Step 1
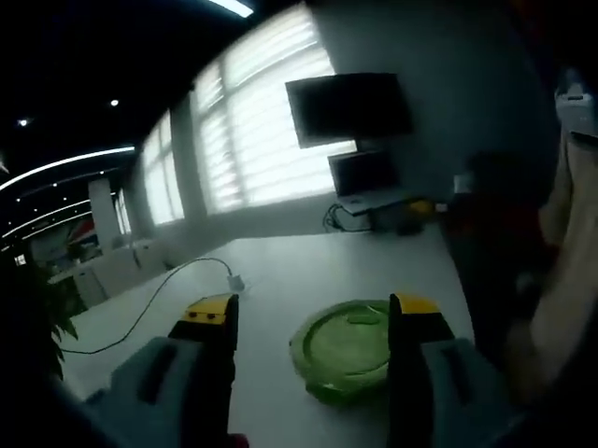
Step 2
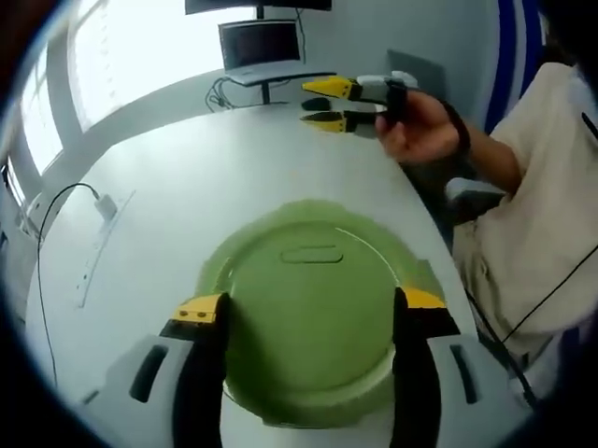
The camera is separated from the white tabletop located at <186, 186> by thirty-one centimetres.
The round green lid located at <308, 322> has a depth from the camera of eleven centimetres.
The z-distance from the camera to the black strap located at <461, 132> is eighteen centimetres.
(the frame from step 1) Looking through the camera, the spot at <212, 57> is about one hundred fifty-nine centimetres away.
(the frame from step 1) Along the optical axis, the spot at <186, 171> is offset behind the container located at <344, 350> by one hundred ninety centimetres.
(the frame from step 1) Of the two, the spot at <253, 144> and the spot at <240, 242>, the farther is the spot at <253, 144>.
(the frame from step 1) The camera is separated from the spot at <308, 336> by twenty-three centimetres.
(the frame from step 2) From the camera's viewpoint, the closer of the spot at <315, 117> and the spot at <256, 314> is the spot at <256, 314>.
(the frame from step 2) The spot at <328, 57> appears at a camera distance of seventy-seven centimetres.
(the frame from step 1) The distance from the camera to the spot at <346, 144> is one hundred twenty-seven centimetres.
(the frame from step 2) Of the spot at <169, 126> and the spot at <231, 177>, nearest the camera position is the spot at <231, 177>.
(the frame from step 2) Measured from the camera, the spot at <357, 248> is fourteen centimetres away.
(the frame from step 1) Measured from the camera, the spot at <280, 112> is one hundred forty-four centimetres away.
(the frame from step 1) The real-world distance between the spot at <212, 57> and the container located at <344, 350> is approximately two hundred seventy-four centimetres.
